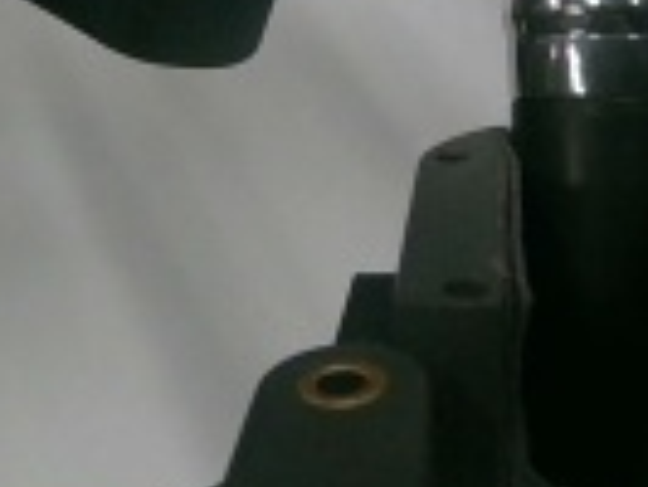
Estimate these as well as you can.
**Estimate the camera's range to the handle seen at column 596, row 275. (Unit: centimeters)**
8.4 cm

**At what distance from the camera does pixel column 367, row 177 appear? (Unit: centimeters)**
23.3 cm

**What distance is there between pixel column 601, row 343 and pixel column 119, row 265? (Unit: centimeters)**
16.5 cm

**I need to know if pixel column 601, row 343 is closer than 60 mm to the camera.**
Nope

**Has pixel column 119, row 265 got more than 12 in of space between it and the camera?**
Nope

